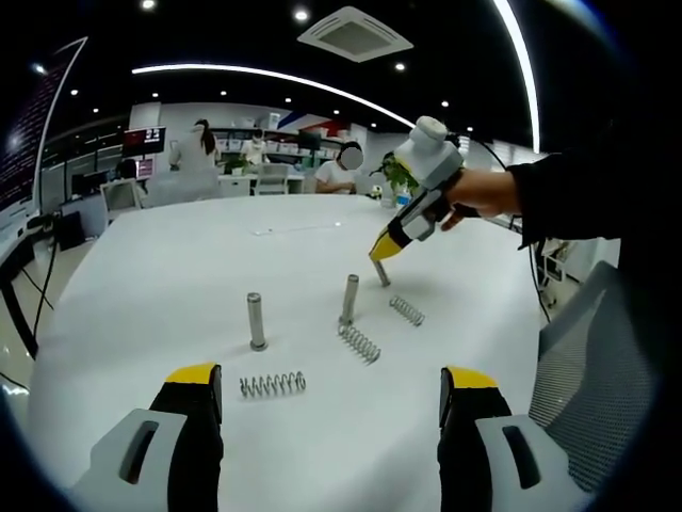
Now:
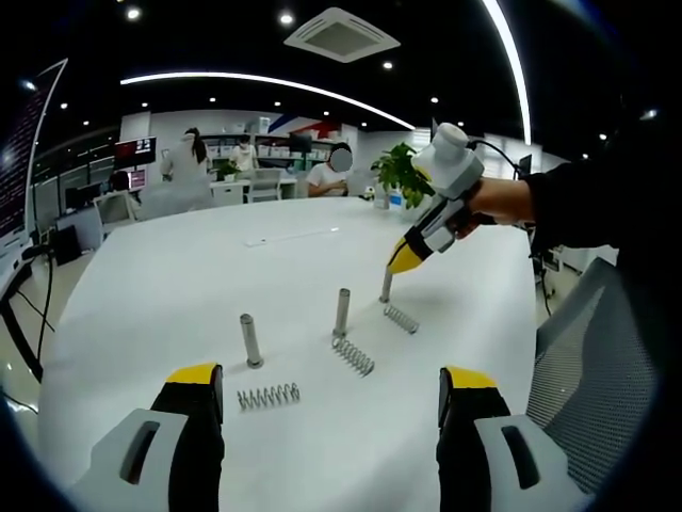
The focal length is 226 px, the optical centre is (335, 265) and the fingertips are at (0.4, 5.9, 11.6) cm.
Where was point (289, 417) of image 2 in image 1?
[291, 408]
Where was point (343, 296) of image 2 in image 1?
[352, 281]
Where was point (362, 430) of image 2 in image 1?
[367, 421]
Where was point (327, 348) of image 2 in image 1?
[333, 335]
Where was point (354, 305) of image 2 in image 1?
[361, 293]
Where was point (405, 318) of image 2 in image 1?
[411, 310]
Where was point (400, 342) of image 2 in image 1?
[405, 334]
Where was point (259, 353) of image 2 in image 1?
[264, 336]
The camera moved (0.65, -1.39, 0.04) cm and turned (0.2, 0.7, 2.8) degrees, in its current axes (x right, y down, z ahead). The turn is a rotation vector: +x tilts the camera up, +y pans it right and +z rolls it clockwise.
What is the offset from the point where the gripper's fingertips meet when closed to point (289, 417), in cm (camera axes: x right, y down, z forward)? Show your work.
In image 1: (291, 408)
Lens distortion: too large to triangulate
Estimated depth ≈ 15.0 cm
Right of the camera ≈ -3.8 cm
Down from the camera ≈ 12.3 cm
Offset = (right, down, depth) - fingertips = (-3.8, 12.3, 15.0) - (0.4, 5.9, 11.6) = (-4.2, 6.4, 3.4) cm
Would the fingertips close on that exact spot? no
